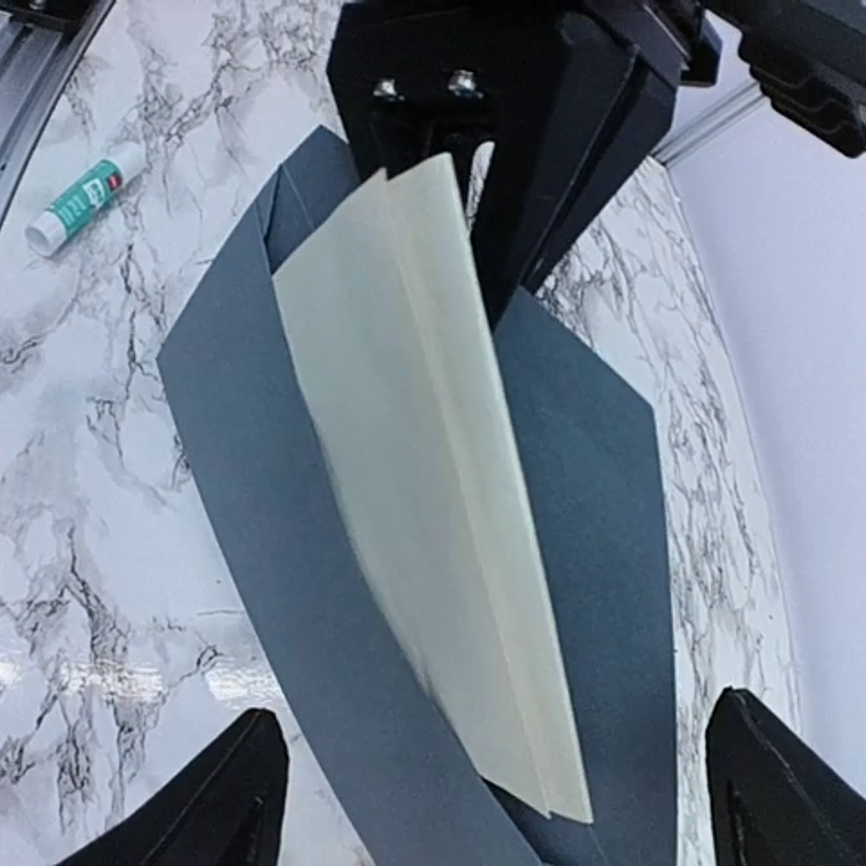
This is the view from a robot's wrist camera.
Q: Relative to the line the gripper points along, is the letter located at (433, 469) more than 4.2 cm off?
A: no
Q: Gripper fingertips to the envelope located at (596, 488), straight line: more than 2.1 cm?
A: yes
